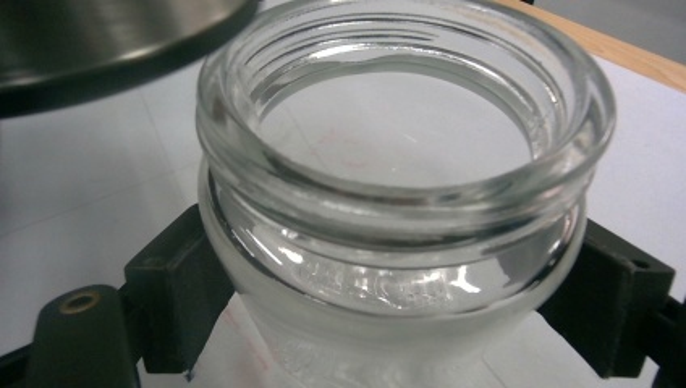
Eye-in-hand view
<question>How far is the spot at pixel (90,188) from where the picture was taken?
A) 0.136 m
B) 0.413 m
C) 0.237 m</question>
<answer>C</answer>
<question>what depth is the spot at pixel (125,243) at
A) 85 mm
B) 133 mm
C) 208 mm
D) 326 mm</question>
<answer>C</answer>
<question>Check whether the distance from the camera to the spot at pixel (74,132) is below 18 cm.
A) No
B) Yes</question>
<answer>A</answer>
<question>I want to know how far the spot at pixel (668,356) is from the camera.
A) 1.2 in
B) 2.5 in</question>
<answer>B</answer>
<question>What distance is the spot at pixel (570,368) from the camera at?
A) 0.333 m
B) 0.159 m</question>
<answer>B</answer>
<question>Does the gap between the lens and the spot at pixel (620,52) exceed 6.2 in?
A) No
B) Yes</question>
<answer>B</answer>
